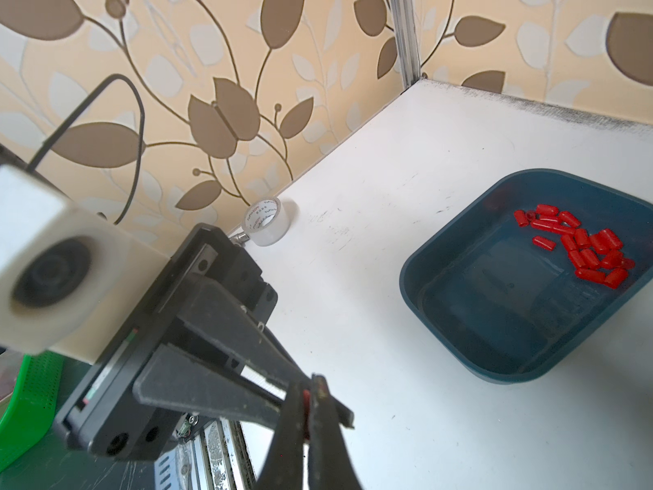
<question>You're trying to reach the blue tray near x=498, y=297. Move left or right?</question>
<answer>Going by the photo, right.</answer>
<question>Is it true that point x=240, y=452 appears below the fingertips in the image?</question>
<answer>Yes.</answer>
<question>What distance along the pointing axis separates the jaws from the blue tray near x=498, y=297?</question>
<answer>Roughly 0.219 meters ahead of the tips.</answer>
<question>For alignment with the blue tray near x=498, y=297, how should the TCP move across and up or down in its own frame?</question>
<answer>Go 0.244 meters to the right and 0.126 meters down.</answer>
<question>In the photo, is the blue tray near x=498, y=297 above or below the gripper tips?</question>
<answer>In the photo, the blue tray near x=498, y=297 is above the gripper tips.</answer>
